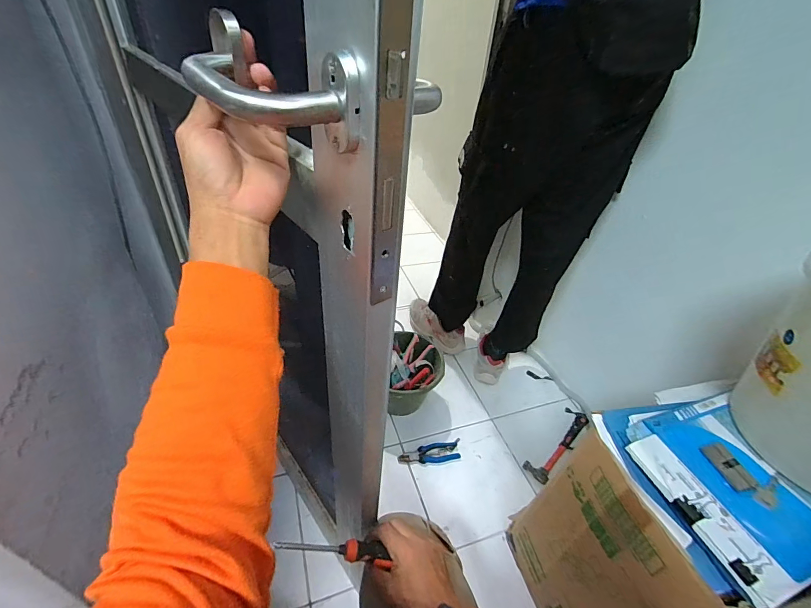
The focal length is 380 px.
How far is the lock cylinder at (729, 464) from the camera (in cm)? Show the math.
Edges: (708, 444), (750, 491)
Actual span parallel to the image plane ≈ 9.0 cm
Span in the image = √((750 − 708)² + (491 − 444)²) = 63 px
Depth = focal length × actual span / span in the image = 380 × 9.0 / 63 = 54.3 cm
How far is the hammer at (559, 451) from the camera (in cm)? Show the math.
Edges: (582, 412), (532, 477)
Actual span parallel to the image plane ≈ 24.2 cm
Span in the image = √((582 − 532)² + (477 − 412)²) = 82 px
Depth = focal length × actual span / span in the image = 380 × 24.2 / 82 = 112.1 cm
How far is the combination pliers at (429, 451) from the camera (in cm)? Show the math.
Edges: (397, 458), (459, 453)
Actual span parallel to the image plane ≈ 17.8 cm
Span in the image = √((459 − 397)² + (458 − 453)²) = 62 px
Depth = focal length × actual span / span in the image = 380 × 17.8 / 62 = 109.1 cm
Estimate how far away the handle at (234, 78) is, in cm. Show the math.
Edges: (181, 62), (359, 126)
Actual span parallel to the image plane ≈ 12.4 cm
Span in the image = √((359 − 181)² + (126 − 62)²) = 189 px
Depth = focal length × actual span / span in the image = 380 × 12.4 / 189 = 24.9 cm
